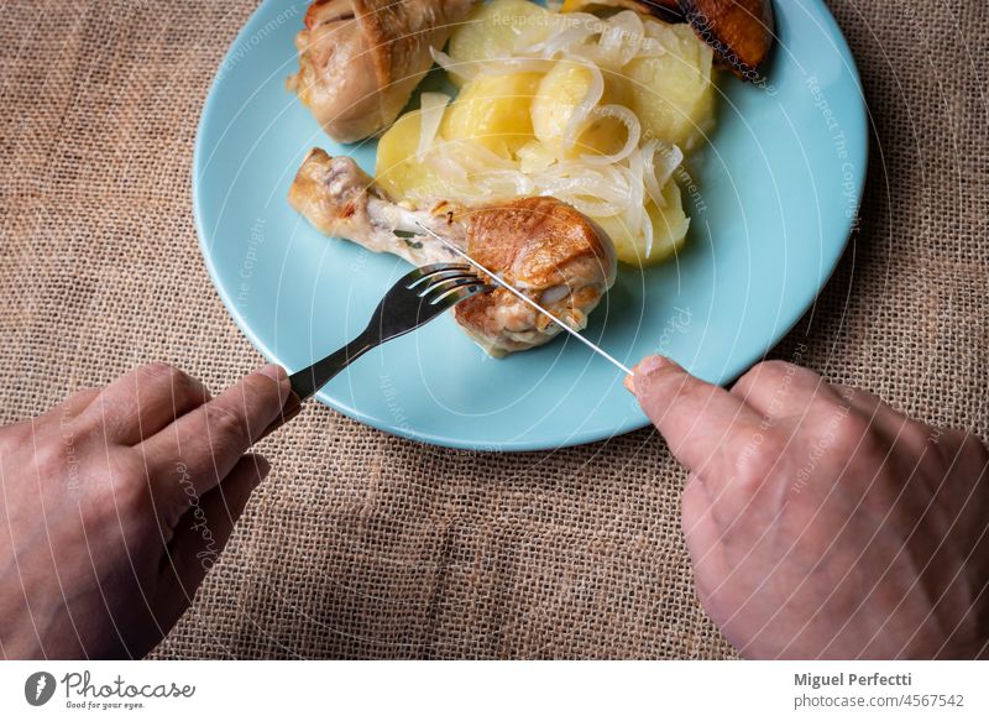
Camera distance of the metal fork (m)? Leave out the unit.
0.500

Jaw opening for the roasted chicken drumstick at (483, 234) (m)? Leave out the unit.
0.045

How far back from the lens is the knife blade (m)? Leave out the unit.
0.494

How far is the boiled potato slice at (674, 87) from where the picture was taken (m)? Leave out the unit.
0.537

